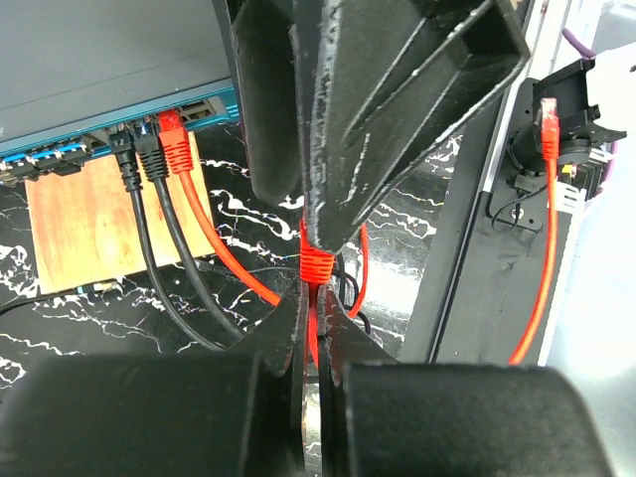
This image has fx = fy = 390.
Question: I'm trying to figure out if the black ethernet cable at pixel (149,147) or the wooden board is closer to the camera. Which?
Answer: The black ethernet cable is closer to the camera.

